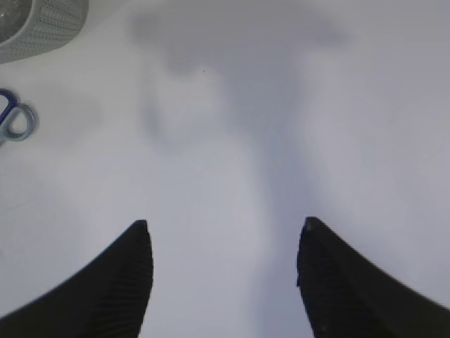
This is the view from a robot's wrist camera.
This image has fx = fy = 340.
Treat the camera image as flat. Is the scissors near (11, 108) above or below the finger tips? above
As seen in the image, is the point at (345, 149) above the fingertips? yes
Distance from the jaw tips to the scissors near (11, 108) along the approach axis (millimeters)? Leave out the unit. 212
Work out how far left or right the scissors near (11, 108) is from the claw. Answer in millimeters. left by 189
